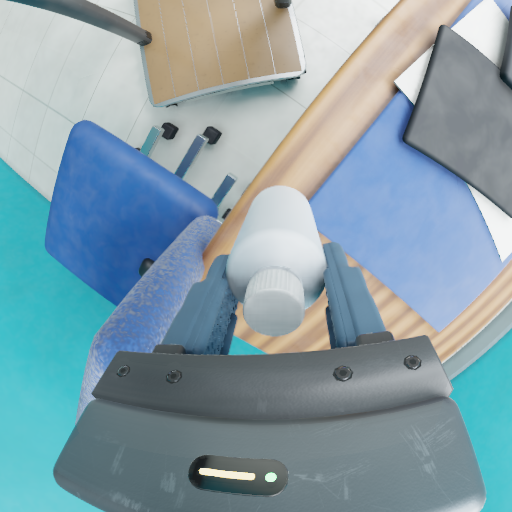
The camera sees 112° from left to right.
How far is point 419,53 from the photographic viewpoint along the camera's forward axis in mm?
211

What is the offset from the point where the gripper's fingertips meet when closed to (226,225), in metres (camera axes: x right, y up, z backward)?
(-0.054, 0.049, -0.198)

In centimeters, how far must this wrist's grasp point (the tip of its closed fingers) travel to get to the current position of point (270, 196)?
5.4

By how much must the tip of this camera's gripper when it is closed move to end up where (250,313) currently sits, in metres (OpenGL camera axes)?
(-0.016, -0.016, 0.047)

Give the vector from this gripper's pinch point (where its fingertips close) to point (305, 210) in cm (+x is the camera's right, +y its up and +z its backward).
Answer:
(1.8, 3.7, -1.2)

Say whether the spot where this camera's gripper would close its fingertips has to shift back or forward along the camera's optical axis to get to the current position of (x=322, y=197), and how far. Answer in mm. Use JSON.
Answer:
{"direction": "forward", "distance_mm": 153}

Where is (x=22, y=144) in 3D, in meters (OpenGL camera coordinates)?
(-1.403, 0.670, -1.027)

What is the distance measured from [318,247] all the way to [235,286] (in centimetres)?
4.5

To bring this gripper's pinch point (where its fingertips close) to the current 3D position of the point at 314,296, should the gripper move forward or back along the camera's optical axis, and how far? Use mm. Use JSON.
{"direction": "back", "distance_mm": 23}

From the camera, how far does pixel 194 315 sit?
0.334 feet

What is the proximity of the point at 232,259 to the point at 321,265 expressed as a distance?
43mm

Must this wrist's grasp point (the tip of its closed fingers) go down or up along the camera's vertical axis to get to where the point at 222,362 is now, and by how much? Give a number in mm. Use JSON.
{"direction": "down", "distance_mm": 20}

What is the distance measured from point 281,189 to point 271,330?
11.7 centimetres

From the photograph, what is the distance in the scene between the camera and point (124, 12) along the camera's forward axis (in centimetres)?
70.8

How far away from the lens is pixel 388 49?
218 mm

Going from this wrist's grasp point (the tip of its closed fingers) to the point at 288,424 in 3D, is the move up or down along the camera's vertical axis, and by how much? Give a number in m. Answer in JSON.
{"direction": "down", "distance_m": 0.027}

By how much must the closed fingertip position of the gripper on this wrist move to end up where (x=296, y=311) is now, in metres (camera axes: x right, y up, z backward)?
(0.003, -0.014, 0.050)

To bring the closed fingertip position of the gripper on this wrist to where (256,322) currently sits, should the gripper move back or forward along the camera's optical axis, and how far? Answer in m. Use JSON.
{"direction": "back", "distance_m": 0.045}

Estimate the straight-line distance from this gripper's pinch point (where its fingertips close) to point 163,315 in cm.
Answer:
16.0

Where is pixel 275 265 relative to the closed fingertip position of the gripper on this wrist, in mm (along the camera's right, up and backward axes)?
(-5, 4, 37)
